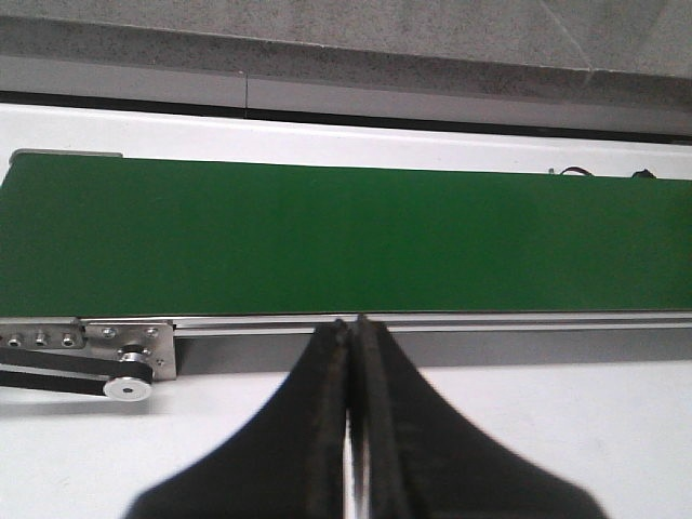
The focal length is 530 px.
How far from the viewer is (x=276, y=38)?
0.529 m

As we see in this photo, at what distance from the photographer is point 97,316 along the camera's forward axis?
1.039 feet

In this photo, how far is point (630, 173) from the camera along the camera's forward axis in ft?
2.039

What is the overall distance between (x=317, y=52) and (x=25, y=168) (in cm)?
28.7

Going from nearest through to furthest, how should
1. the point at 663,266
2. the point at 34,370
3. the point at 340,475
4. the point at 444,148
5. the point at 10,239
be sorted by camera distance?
the point at 340,475, the point at 34,370, the point at 10,239, the point at 663,266, the point at 444,148

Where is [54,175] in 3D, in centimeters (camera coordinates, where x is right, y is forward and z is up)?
(-21.4, 39.2, 4.4)

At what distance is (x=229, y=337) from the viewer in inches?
15.72

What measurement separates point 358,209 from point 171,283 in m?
0.151

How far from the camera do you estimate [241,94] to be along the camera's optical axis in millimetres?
579

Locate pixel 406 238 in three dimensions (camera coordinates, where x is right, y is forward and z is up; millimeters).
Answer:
(44, 398, -2)

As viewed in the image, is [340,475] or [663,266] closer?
[340,475]

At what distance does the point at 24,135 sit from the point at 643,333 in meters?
0.599

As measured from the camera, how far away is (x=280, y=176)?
1.398ft

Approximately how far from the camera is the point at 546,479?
0.200ft

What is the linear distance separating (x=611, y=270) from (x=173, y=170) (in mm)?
344

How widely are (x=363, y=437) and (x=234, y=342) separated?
0.322 metres

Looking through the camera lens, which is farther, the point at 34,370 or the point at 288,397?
the point at 34,370

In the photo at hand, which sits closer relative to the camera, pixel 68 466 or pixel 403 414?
pixel 403 414

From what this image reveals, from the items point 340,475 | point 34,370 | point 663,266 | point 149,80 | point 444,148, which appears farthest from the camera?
point 444,148

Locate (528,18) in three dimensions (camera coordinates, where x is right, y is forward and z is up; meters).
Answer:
(0.222, 0.655, 0.266)

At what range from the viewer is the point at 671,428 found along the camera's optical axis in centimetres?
39.7

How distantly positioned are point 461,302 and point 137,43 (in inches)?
15.51

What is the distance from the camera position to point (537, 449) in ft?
1.220
